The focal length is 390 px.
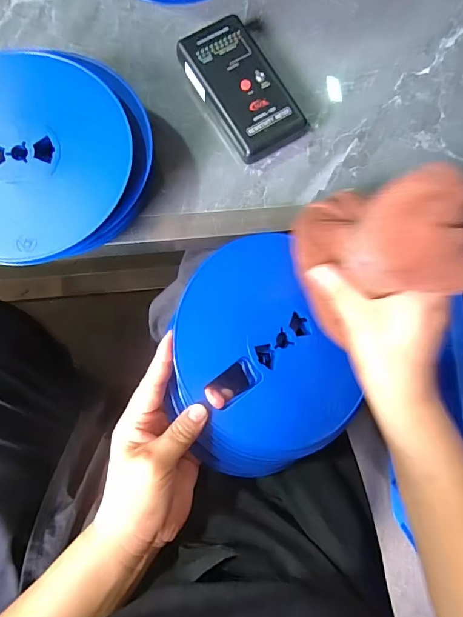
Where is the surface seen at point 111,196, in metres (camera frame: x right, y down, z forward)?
(-0.094, -0.088, 0.304)

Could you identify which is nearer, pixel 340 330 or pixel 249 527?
pixel 340 330

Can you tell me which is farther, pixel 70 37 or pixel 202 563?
pixel 70 37

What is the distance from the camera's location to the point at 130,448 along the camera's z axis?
28.4cm

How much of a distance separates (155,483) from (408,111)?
1.373 feet

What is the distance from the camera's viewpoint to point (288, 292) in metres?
0.314

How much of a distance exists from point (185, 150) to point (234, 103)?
0.063 metres

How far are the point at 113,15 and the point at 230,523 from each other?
1.632 feet

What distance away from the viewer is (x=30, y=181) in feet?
1.009

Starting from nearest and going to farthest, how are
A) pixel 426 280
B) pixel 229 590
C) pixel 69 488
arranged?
pixel 426 280
pixel 229 590
pixel 69 488

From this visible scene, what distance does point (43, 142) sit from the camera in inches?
12.19

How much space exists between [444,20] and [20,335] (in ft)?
1.841

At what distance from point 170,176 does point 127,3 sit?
7.62 inches

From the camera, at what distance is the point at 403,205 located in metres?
0.228

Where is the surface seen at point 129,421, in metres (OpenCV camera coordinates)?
(-0.076, 0.085, 0.291)

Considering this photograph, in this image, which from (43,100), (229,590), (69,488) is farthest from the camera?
(69,488)

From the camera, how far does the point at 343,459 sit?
1.293 feet

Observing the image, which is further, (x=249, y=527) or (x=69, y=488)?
(x=69, y=488)

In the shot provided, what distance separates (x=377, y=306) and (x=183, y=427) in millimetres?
167

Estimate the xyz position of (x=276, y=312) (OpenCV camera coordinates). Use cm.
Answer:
(3.7, 0.3, 31.5)

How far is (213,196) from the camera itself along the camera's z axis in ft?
1.221

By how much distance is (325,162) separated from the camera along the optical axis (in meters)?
0.383

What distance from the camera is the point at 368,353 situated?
0.918 ft
